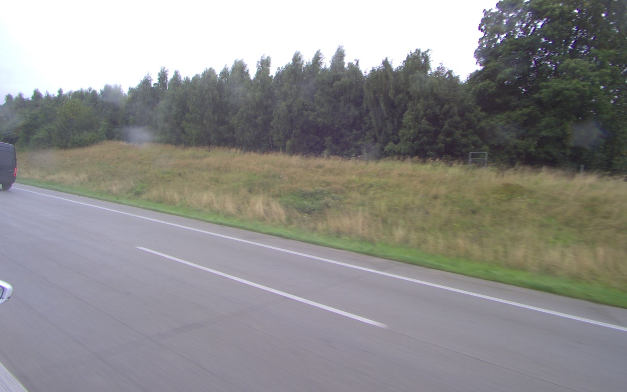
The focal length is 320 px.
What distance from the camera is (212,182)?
25.9 m

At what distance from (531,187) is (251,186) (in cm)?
1776

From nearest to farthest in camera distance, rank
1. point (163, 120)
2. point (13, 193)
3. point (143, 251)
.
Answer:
point (143, 251) < point (13, 193) < point (163, 120)

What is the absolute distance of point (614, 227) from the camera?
13301mm

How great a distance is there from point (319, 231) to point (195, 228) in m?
6.30

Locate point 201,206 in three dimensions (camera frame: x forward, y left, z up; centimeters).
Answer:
(2167, 763, -13)

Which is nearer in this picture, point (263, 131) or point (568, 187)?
point (568, 187)

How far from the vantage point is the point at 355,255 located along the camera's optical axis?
1093 cm

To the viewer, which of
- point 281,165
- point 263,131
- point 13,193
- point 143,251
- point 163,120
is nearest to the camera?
point 143,251

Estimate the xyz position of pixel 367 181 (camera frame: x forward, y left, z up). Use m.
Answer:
(21.46, -3.49, 1.52)

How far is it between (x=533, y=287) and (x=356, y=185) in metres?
13.4

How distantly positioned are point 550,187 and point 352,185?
1127cm

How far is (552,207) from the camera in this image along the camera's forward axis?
15965 mm

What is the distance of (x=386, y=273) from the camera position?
8.31 metres

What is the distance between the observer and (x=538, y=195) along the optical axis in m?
17.2

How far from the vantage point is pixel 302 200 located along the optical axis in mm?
20206

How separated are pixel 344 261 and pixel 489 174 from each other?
15.8m

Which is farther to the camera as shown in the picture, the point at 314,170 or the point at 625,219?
the point at 314,170

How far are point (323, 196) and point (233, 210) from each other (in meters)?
5.72

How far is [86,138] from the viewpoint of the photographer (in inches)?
2030

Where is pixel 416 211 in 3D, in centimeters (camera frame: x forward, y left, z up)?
(1714, -538, -32)

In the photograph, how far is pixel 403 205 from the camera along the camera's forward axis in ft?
58.5

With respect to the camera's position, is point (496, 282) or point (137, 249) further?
point (496, 282)
